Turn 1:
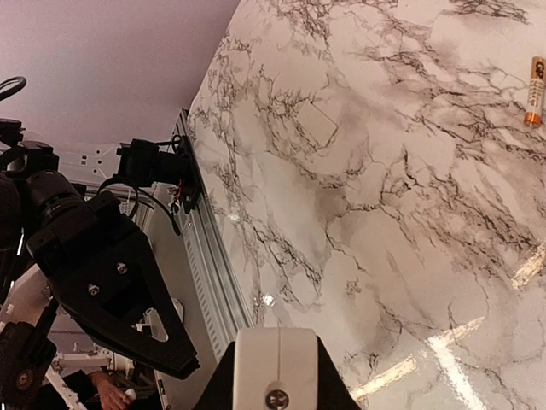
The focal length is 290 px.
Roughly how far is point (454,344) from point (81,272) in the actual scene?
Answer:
22.5 centimeters
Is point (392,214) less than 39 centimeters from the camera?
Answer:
yes
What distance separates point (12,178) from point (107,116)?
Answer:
53.5 centimeters
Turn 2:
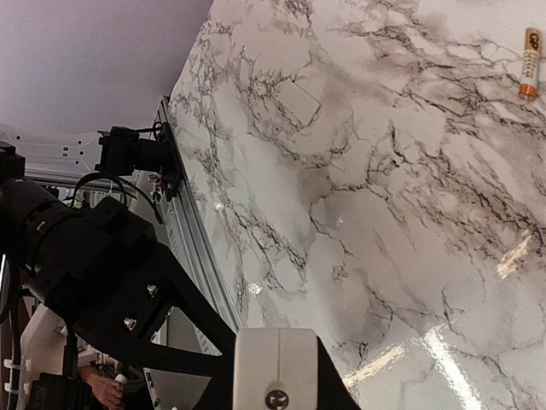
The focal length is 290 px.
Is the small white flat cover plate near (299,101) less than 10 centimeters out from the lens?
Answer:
no
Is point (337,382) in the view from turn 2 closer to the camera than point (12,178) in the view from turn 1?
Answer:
yes
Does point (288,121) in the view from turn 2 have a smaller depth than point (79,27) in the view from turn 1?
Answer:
yes
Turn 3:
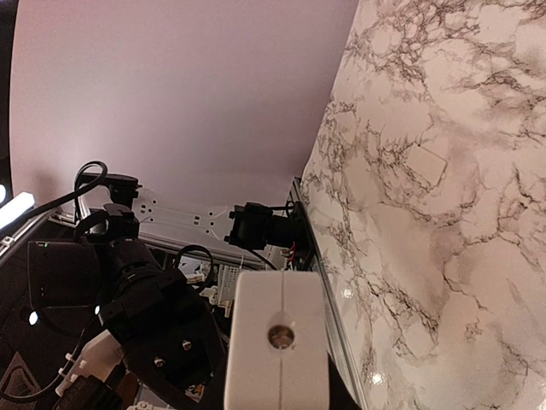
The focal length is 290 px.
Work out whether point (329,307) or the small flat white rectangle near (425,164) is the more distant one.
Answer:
point (329,307)
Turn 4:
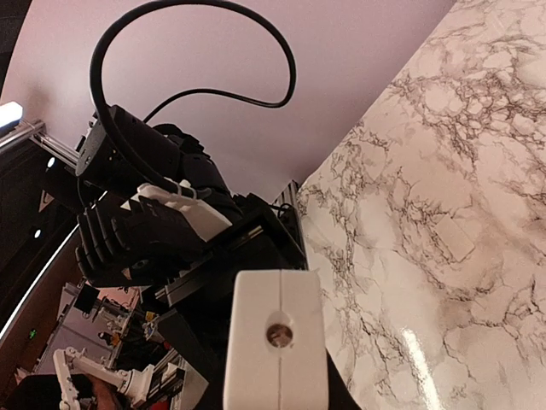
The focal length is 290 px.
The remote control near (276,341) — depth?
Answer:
5.4 centimeters
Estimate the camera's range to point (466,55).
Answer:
37.3 centimeters
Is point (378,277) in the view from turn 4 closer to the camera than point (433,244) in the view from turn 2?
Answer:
no
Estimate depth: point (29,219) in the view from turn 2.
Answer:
13.8 centimeters
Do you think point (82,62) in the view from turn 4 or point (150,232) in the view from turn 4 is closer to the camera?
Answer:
point (150,232) in the view from turn 4
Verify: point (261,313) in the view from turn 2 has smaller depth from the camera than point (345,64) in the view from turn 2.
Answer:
no
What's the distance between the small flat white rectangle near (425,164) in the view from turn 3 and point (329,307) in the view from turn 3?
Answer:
24.1 centimeters
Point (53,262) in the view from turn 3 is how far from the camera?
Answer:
18.2 centimeters
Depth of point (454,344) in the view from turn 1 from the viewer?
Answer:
14.3 centimeters
